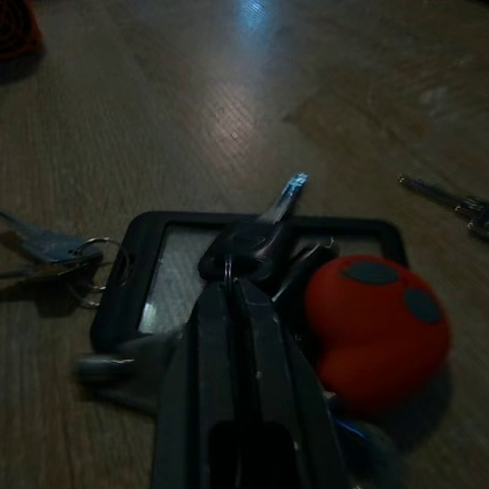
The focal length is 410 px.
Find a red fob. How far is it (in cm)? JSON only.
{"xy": [379, 320], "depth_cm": 10.9}
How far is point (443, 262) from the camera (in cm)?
16.1
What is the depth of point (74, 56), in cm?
32.9
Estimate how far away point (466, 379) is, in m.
0.127
